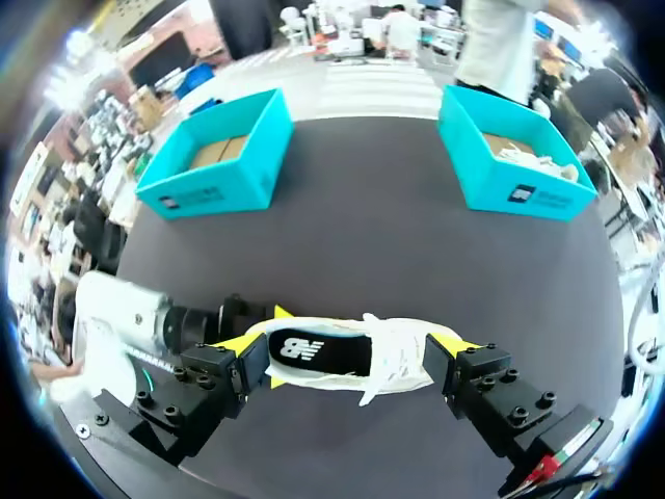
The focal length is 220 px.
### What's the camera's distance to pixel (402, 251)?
roughly 36.7cm

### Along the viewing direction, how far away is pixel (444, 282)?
roughly 33.9cm

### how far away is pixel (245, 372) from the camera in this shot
roughly 7.8cm

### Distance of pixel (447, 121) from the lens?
roughly 41.9cm

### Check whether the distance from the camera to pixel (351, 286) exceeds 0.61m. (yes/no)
no

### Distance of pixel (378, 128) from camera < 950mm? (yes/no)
yes

